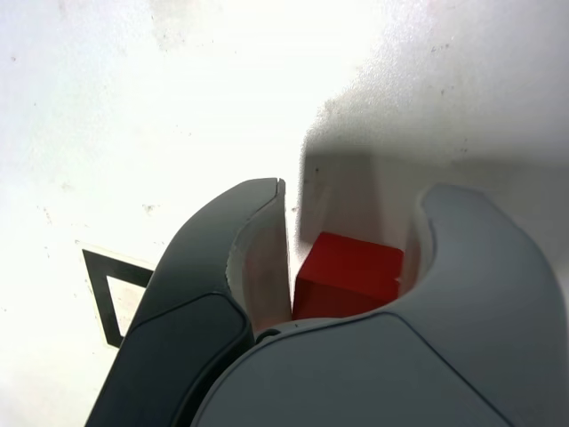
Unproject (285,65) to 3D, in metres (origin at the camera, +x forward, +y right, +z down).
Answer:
(0.144, 0.002, -0.062)

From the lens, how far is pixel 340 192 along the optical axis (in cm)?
16.0

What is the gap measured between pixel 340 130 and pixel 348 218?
42mm

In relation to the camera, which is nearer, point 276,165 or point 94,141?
point 276,165

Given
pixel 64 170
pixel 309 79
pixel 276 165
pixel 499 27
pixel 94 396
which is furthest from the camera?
pixel 94 396

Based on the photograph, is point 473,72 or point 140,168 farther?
point 140,168

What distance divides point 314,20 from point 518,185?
101mm

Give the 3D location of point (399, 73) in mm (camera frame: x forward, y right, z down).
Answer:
(131, 45, -53)

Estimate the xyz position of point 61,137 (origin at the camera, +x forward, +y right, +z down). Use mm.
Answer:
(209, -134, -47)

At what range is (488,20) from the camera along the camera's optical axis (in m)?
0.115

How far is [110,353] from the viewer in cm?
30.1

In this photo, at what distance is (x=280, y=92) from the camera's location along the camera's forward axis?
150mm

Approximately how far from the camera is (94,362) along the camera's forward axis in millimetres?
318

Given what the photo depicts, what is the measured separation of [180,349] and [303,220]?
0.115 meters

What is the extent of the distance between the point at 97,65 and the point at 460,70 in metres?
0.170

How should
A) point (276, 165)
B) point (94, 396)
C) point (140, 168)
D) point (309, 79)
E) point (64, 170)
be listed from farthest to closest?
point (94, 396) → point (64, 170) → point (140, 168) → point (276, 165) → point (309, 79)

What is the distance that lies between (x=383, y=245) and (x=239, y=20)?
0.118 m

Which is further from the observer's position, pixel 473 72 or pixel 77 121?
pixel 77 121

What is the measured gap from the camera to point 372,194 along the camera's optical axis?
0.155m

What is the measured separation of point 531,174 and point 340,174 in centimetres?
7.3

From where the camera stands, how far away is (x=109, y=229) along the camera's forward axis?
9.05 inches

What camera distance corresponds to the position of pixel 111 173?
0.679 ft

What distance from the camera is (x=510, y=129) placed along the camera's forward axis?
0.412ft
